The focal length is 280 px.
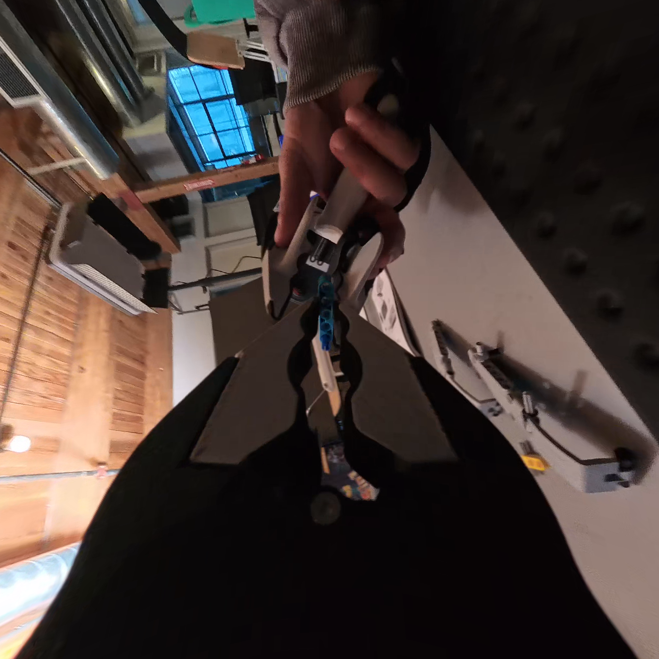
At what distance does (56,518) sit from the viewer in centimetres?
240.0

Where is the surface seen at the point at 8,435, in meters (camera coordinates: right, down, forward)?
(-2.574, 0.847, 2.219)

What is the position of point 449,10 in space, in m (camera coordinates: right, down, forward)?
(0.064, -0.171, 0.148)

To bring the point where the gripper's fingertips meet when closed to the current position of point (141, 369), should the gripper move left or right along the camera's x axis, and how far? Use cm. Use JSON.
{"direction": "left", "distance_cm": 270.4}

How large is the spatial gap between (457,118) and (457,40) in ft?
0.113

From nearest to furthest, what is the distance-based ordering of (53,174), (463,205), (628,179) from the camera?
(628,179) → (463,205) → (53,174)

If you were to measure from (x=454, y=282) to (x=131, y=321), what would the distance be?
186.71 inches

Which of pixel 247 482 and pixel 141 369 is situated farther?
pixel 141 369

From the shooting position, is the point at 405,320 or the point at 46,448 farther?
the point at 46,448

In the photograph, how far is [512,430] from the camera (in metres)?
0.219

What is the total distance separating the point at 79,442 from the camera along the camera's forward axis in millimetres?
2723

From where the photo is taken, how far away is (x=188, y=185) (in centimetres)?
410.4

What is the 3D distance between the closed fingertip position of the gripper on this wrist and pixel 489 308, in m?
0.134

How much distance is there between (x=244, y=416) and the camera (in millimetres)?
74

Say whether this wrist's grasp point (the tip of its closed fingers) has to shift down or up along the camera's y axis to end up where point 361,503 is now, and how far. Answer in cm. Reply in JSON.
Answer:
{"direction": "down", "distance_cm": 4.7}

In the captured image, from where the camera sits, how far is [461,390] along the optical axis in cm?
26.1

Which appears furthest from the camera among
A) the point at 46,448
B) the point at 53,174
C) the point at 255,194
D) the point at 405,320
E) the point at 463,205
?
the point at 53,174

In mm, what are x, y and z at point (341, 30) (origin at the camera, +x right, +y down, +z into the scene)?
(7, -181, 167)

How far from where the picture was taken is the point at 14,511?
2.154m

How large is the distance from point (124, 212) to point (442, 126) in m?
5.445

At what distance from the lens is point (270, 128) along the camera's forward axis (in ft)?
15.720

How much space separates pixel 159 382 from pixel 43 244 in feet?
6.754

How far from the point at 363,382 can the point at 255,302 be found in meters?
0.672

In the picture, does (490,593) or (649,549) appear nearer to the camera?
(490,593)

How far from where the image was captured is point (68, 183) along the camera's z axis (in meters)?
3.638

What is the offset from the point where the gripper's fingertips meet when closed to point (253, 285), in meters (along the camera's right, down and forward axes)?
(-0.200, -0.102, 0.578)

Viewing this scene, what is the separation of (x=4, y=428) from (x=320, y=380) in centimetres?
308.1
